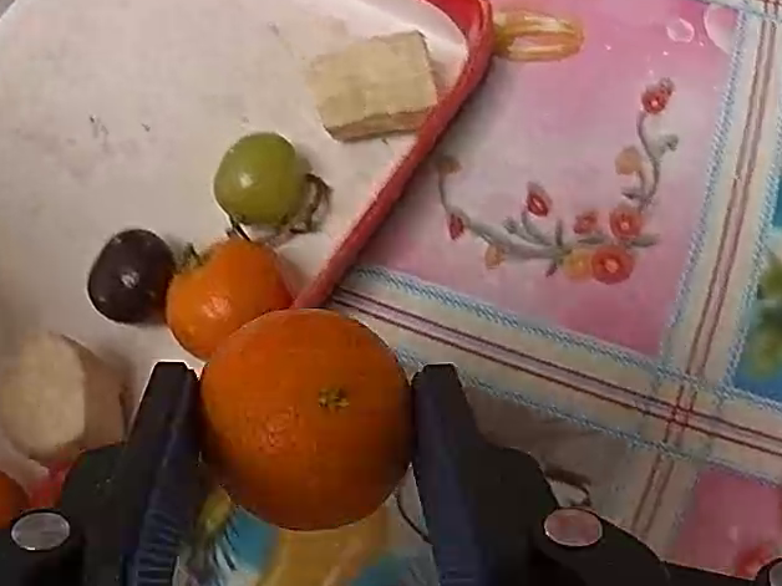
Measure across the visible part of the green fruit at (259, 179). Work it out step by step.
Actual size ≈ 2.6 cm
Edge pixels: (216, 168), (303, 190)
Size in the image = √((303 − 216)² + (190 − 168)²) = 90 px
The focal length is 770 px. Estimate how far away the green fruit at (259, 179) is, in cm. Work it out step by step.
Distance from the camera = focal length × actual size ÷ size in the image = 770 × 2.6 ÷ 90 = 22.2 cm
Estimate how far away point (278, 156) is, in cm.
22.2
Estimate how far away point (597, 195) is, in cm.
21.5
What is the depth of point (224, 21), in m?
0.277
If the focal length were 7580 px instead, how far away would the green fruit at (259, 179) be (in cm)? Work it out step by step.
Distance from the camera = focal length × actual size ÷ size in the image = 7580 × 2.6 ÷ 90 = 219.0 cm
